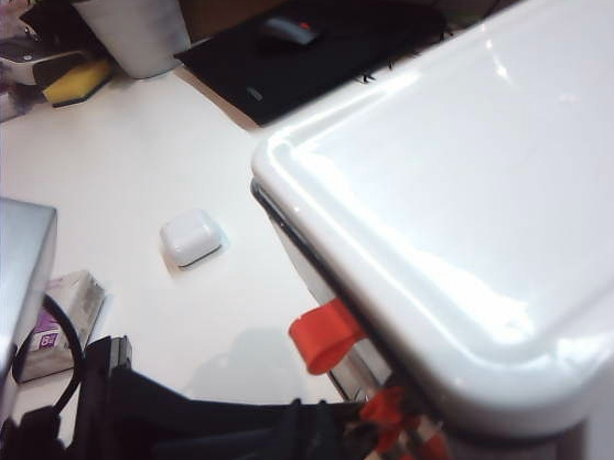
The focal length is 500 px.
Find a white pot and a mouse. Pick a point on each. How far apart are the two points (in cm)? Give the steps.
White pot: at (137, 22), depth ≈ 78.5 cm
Mouse: at (281, 33), depth ≈ 67.1 cm
Gap in the image plane ≈ 24.9 cm
Depth gap = 78.5 - 67.1 = 11.4 cm
Total distance = √(gap in the image plane² + depth gap²) = √(24.9² + 11.4²) = 27.4 cm
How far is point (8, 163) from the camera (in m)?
0.699
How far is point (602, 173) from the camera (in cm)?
11.6
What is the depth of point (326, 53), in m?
0.627
